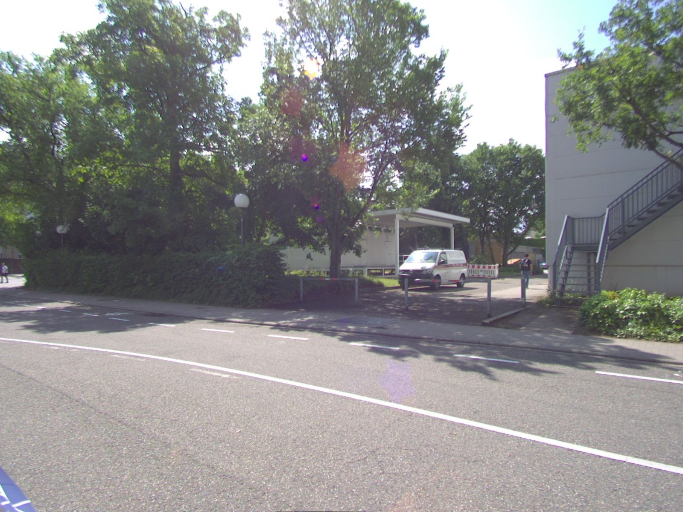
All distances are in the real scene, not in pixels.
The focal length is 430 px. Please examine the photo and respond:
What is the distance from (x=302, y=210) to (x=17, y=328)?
10.1 m

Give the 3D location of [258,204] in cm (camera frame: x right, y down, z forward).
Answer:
(-418, -252, 2128)

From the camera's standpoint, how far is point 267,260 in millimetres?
14061

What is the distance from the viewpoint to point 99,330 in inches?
394

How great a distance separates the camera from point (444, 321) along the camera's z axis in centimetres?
1066

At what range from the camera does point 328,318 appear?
1139 centimetres

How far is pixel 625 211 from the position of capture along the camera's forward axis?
1359cm

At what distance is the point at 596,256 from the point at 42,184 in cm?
3070

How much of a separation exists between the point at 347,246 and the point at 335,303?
5.56 m

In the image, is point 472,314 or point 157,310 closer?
point 472,314

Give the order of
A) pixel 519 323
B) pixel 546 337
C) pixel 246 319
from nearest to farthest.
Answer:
pixel 546 337, pixel 519 323, pixel 246 319

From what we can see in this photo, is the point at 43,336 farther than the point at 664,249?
No

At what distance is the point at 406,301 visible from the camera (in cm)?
1542

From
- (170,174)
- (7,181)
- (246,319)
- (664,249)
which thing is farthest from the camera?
(7,181)

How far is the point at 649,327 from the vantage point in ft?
27.4

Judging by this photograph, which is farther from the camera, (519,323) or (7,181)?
(7,181)

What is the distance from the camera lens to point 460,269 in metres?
22.1

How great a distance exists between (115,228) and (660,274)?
1942 cm

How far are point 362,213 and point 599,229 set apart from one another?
334 inches

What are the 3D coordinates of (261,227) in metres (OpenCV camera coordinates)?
(-3.46, -1.20, 18.18)

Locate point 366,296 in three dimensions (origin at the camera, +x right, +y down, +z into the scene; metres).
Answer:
(0.98, 1.57, 16.96)

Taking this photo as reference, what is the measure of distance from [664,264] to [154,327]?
15027 millimetres

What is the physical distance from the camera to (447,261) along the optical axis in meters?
21.1
